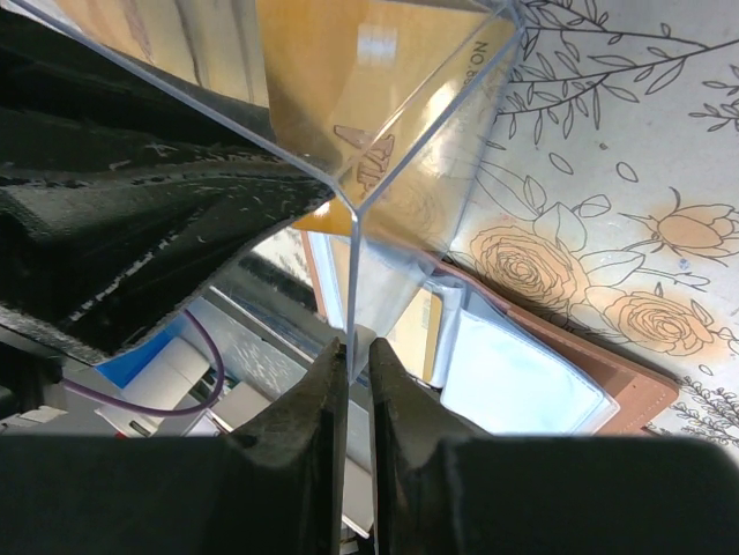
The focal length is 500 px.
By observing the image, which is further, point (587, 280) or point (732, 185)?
point (587, 280)

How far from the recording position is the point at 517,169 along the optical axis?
136 millimetres

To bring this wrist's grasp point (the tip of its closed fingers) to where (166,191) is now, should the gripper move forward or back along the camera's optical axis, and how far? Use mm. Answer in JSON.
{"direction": "back", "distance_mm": 36}

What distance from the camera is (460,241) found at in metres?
0.174

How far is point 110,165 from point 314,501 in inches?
2.96

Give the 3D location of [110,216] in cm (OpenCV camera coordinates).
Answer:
(-5.9, -1.4, 11.3)

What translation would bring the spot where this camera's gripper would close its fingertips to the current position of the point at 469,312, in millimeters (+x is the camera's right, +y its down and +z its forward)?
(39, -7, 33)

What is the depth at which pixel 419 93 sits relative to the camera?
0.395 feet

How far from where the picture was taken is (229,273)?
37.2 cm

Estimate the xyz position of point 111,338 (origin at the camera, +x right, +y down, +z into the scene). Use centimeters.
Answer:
(-6.9, 1.6, 13.1)

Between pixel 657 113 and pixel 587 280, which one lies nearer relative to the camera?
pixel 657 113

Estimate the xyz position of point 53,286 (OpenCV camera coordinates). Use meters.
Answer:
(-0.074, 0.002, 0.115)

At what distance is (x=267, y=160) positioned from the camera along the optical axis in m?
0.125

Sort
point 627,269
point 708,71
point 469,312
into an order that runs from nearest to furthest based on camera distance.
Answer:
1. point 708,71
2. point 627,269
3. point 469,312

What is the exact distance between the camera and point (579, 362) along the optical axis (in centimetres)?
17.0

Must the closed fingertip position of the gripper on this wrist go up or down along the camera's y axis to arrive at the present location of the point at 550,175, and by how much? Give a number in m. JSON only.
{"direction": "up", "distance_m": 0.047}

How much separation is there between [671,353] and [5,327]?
0.577ft

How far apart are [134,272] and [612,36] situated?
12.2 cm

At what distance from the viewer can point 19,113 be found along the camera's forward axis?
89 millimetres

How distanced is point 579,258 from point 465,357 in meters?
0.072

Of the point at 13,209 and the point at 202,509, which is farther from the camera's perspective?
the point at 13,209

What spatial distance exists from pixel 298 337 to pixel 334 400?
0.288m

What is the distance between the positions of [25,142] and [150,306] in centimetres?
5.8

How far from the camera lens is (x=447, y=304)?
0.189 metres

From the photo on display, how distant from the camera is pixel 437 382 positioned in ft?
0.809

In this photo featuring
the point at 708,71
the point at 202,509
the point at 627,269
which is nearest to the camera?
the point at 202,509

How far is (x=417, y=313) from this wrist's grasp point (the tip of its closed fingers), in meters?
0.065
